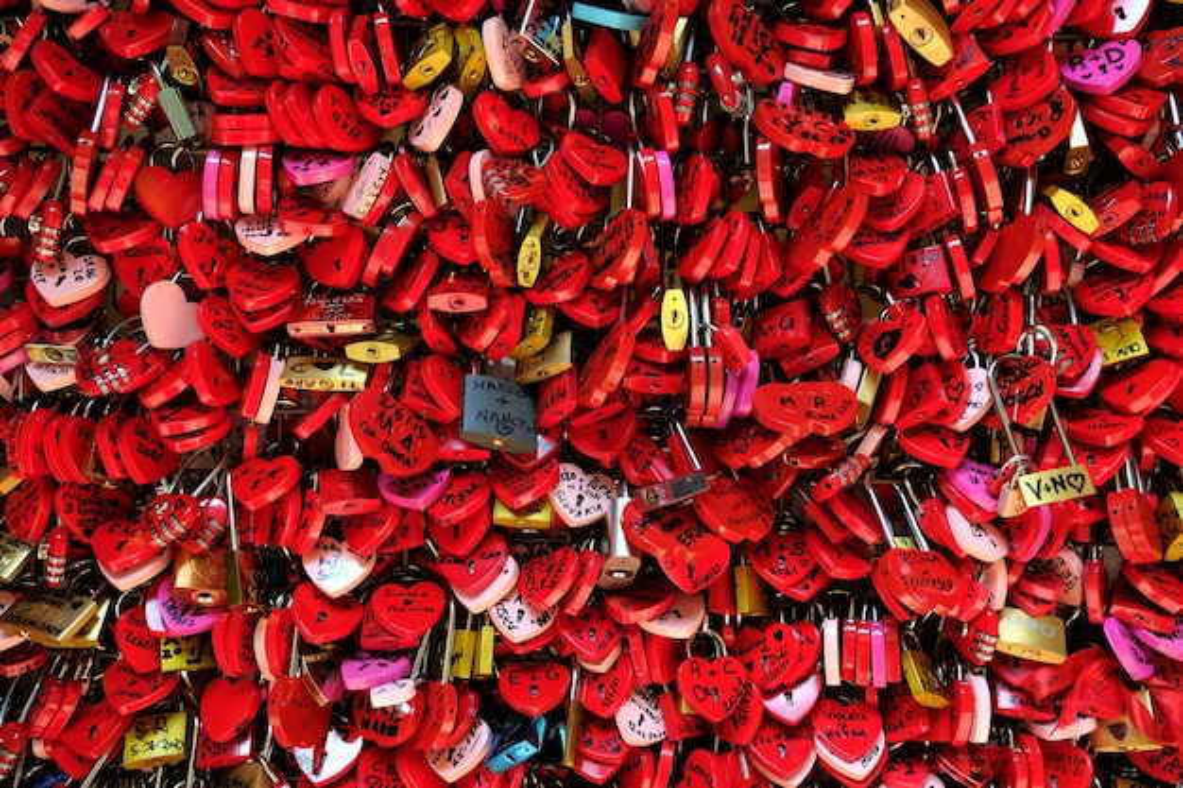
Judging by eye, the gold padlock at (x=324, y=375) is 81.5 centimetres from the camera.
Side to side, the width of the padlock at (x=497, y=414) is about 3.9 centimetres.
A string stretched from the pink heart at (x=70, y=278) to the gold padlock at (x=324, y=375) would measure 14.4 centimetres.
